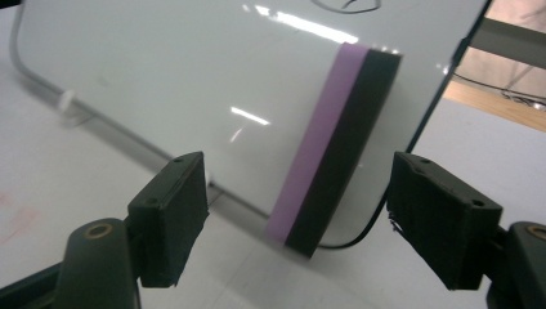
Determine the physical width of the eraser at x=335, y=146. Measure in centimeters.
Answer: 2.9 cm
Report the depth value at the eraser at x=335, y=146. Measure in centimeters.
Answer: 13.7 cm
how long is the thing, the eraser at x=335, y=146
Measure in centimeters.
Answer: 10.7 cm
